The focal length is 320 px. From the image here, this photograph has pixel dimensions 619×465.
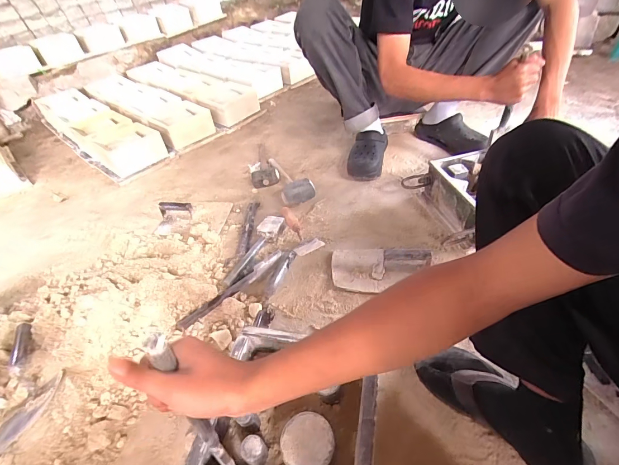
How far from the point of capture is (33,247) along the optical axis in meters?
0.923

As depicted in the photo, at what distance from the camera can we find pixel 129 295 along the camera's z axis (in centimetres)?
69.6

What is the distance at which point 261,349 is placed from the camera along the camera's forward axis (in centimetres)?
59.2

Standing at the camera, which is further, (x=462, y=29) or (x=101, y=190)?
(x=101, y=190)

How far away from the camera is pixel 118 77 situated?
1648 millimetres

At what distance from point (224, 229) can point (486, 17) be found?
1060mm

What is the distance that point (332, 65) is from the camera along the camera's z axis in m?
0.783

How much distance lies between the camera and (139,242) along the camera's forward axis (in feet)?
2.967

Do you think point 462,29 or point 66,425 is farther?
point 462,29

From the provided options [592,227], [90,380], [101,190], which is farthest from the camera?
[101,190]

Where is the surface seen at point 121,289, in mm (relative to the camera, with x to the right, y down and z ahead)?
(-413, 125, 706)

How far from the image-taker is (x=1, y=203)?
1.111 meters

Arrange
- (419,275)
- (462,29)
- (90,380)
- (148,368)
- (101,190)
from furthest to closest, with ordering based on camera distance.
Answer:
(101,190) > (462,29) > (90,380) > (419,275) > (148,368)

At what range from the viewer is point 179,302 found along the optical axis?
2.348 ft

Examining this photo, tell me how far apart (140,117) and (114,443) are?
1.206 metres

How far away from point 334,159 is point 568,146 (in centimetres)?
80.7

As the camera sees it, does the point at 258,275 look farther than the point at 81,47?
No

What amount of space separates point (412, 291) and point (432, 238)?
1.836 feet

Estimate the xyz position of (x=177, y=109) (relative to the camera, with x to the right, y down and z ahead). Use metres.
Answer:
(-0.551, -0.514, 1.339)

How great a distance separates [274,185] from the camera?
1.071m

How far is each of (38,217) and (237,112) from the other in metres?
0.830

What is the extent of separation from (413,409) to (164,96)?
149.2 cm

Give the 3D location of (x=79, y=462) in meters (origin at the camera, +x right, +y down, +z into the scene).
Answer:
(-0.397, 0.397, 0.555)
